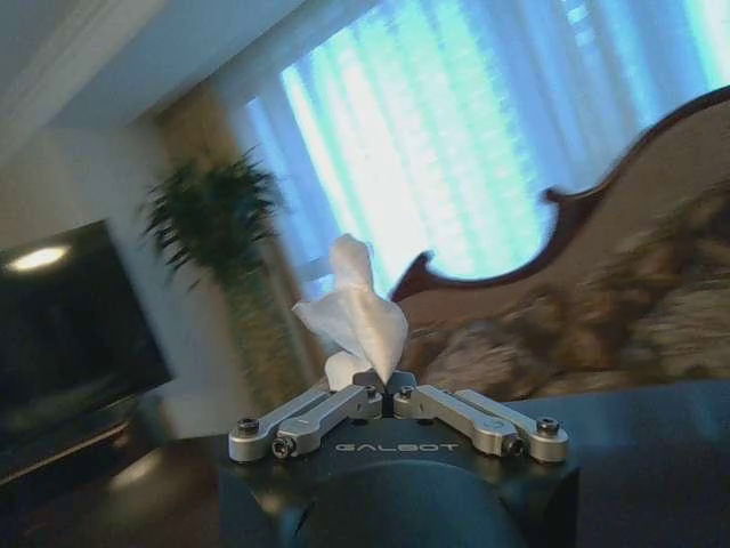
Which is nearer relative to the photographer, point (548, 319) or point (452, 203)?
point (548, 319)

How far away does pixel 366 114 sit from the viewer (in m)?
2.44

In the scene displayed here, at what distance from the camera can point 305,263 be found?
291.4 cm

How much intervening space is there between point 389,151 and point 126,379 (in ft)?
6.04

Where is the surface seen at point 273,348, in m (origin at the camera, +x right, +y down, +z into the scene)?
(-0.422, 0.361, 2.200)

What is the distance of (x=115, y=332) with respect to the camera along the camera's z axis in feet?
7.48

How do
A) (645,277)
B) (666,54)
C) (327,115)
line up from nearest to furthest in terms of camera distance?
(645,277)
(666,54)
(327,115)

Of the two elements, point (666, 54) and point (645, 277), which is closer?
point (645, 277)

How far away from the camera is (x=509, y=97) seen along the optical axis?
6.863ft

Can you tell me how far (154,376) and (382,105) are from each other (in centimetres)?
188.6

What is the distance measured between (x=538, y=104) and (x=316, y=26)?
1.27 meters

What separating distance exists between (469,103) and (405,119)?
340mm

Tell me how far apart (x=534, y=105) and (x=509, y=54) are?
26.3 centimetres

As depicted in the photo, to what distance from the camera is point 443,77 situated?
7.225 ft

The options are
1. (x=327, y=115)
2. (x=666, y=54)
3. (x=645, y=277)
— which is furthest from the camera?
(x=327, y=115)

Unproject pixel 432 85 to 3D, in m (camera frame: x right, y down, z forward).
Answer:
(0.371, -0.956, 2.237)

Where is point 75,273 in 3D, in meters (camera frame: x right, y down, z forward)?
(-1.413, -0.009, 2.213)

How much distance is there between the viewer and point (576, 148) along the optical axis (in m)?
2.02

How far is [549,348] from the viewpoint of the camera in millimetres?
1431

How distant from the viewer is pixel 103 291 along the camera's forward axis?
2.26 meters

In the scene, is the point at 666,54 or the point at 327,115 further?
the point at 327,115

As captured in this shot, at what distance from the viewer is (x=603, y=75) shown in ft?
6.24

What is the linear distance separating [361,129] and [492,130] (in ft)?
2.35
